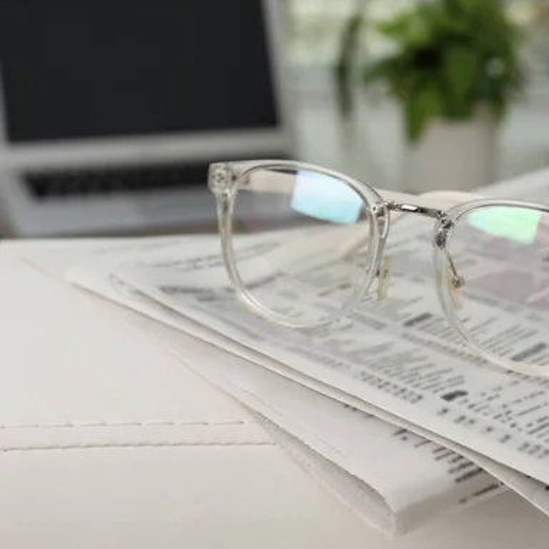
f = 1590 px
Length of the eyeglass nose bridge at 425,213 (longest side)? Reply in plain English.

Around 0.8 in long.

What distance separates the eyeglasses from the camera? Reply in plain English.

Somewhere near 20.0 in.

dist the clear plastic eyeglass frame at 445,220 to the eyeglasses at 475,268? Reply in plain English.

They're about 1.7 in apart.

